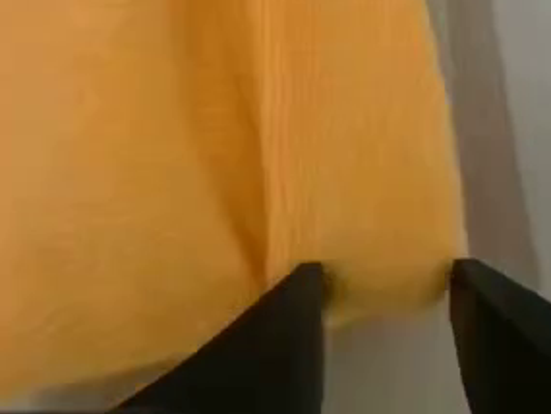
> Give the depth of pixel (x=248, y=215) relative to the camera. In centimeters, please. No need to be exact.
12
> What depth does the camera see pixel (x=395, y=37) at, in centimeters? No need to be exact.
12
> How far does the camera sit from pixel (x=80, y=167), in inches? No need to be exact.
5
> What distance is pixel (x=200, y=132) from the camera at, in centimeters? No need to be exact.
12
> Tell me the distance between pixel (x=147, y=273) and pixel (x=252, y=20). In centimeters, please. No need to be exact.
5
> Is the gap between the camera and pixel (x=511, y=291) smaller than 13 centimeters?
Yes.
